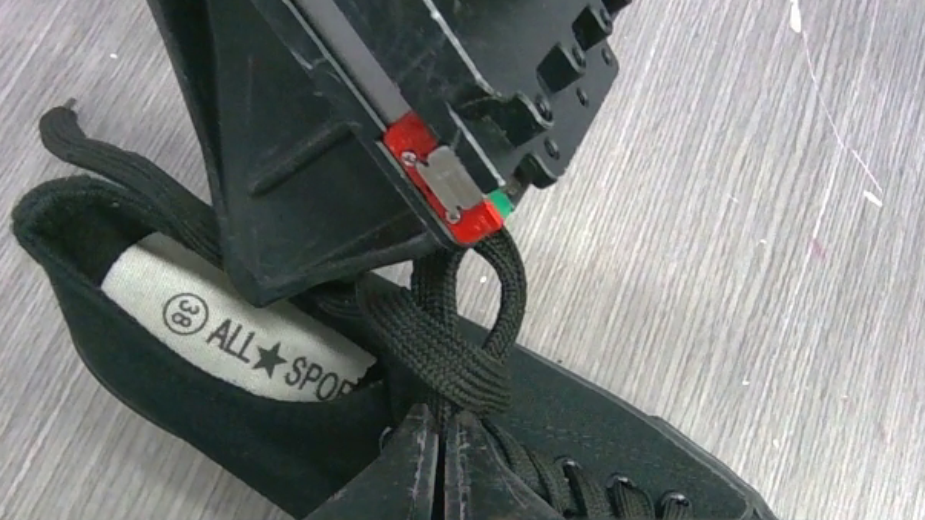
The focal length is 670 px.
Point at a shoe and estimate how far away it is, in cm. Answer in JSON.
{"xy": [181, 362], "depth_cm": 16.3}
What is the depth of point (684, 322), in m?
0.242
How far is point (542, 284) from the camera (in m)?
0.237
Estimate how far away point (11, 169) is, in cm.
22.0
